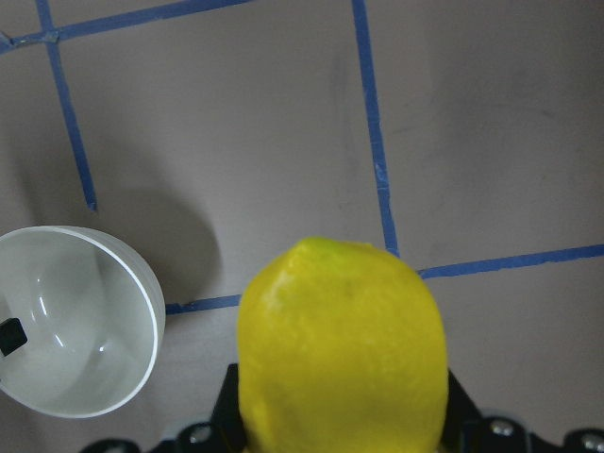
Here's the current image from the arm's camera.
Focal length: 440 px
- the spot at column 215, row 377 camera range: 0.402 m
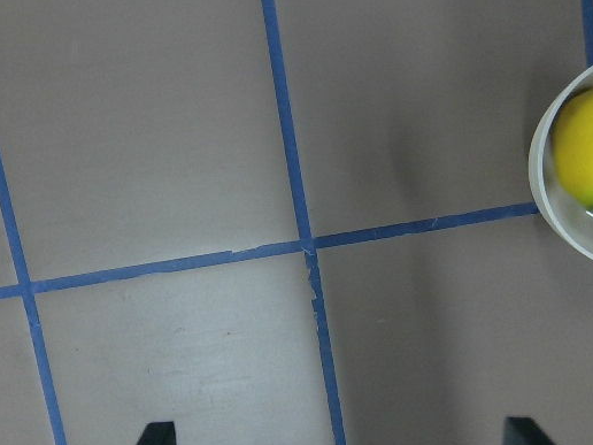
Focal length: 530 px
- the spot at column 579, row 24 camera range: 0.418 m
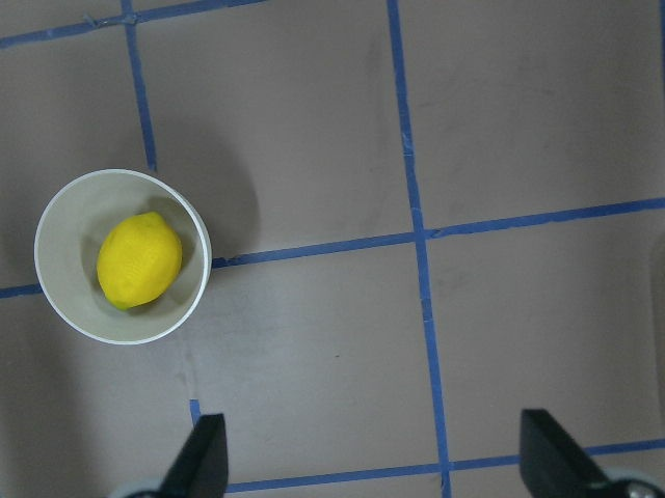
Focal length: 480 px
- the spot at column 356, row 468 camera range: 0.497 m
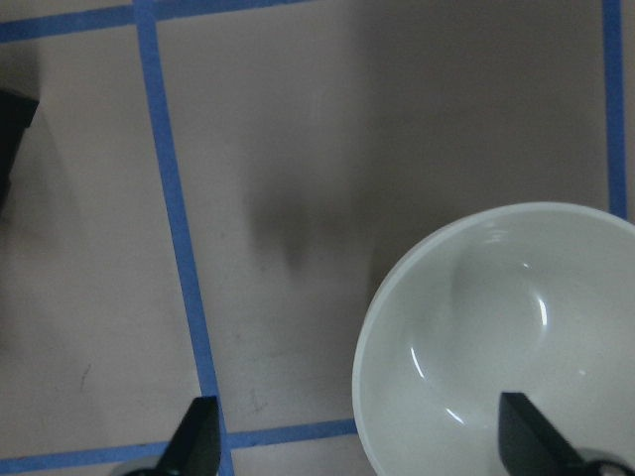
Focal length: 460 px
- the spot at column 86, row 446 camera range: 0.266 m
